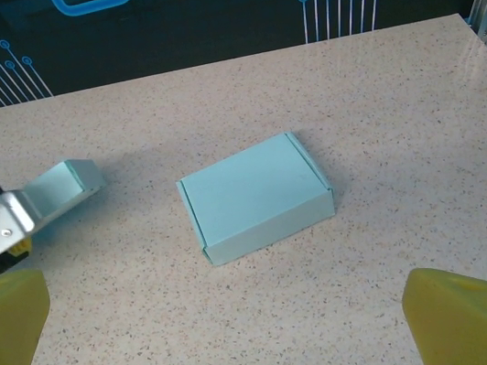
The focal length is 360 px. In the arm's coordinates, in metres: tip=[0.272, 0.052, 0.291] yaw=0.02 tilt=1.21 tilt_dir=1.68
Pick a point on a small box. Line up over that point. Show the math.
Small box: at (265, 192)
Spot straight below the gripper: below the picture
Offset right in the picture: about -0.007 m
Offset up in the picture: about 0.199 m
Picture right, in the arm's axes = (cos(yaw), sin(yaw)) = (cos(0.02), sin(0.02)) = (1.000, 0.020)
Picture up, in the arm's axes = (-sin(yaw), cos(yaw)) = (-0.020, 1.000)
Move = offset right * picture right + offset up * picture up = -0.007 * (1.000, 0.020) + 0.199 * (-0.020, 1.000) = (-0.011, 0.199) m
New position = tip + move = (0.272, 0.052) + (-0.011, 0.199) = (0.261, 0.251) m
Length of the move = sqrt((-0.011)^2 + 0.199^2) = 0.199 m
Already lined up (within 0.02 m)? 0.199 >= 0.02, so no
